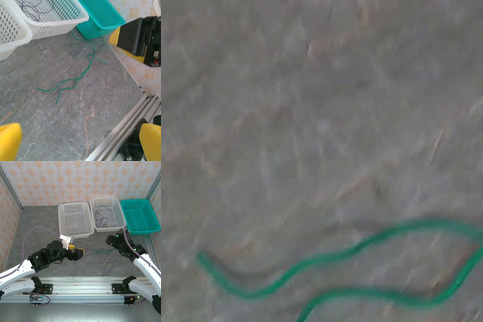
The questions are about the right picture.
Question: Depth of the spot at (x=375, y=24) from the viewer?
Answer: Close to 29.8 cm.

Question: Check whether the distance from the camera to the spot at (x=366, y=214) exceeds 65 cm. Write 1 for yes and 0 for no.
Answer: 0

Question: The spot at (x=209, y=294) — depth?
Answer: Around 31.5 cm.

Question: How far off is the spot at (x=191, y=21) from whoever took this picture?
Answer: Around 33.6 cm.

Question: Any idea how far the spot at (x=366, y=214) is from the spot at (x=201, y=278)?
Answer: Just about 8.8 cm.

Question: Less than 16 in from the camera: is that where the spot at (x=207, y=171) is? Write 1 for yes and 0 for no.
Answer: 1

